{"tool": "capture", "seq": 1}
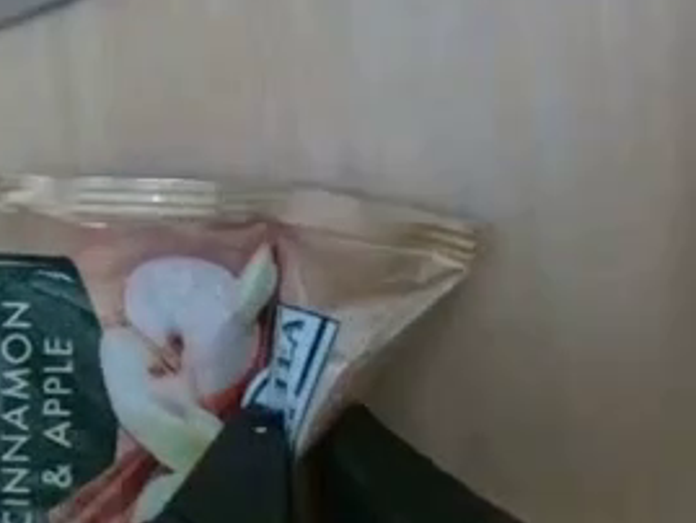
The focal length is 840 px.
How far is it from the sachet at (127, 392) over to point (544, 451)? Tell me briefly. Around 5.0cm, point to point.
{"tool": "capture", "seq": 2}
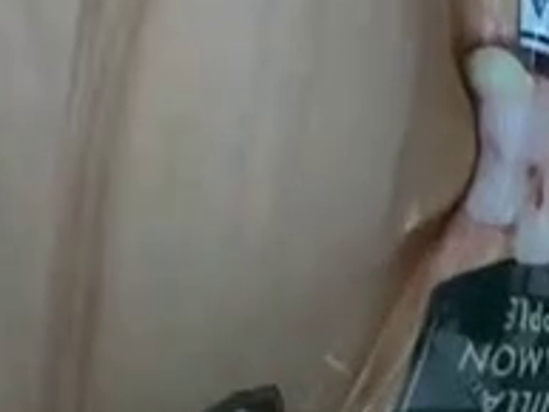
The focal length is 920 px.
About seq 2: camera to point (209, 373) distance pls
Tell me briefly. Depth: 10.8cm.
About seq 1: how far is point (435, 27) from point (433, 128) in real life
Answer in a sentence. It's about 1.0cm.
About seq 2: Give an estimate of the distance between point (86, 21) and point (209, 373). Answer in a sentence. I'd say 4.0cm.
